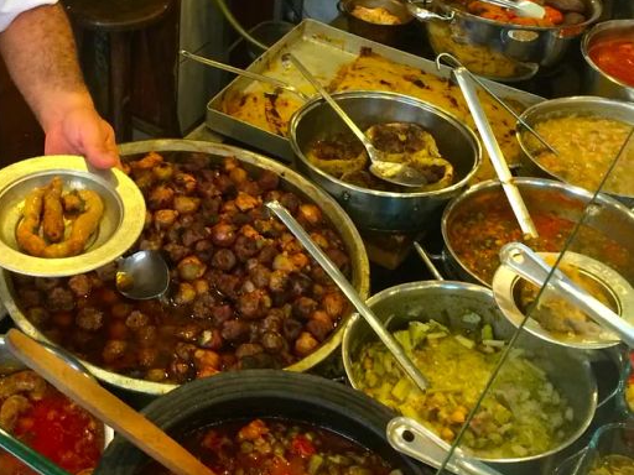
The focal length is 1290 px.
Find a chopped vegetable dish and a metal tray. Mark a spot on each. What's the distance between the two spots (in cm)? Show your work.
Chopped vegetable dish: pixel (461, 389), depth ≈ 159.4 cm
Metal tray: pixel (326, 67), depth ≈ 223.9 cm
Gap in the image plane ≈ 52.3 cm
Depth gap = 223.9 − 159.4 = 64.5 cm
Total distance = √(gap in the image plane² + depth gap²) = √(52.3² + 64.5²) = 83.0 cm
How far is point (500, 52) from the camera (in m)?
2.06
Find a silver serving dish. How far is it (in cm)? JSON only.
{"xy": [247, 161], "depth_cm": 185.6}
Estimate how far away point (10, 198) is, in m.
1.53
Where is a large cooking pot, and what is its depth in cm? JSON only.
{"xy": [286, 407], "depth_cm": 135.9}
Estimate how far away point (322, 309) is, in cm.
164.3
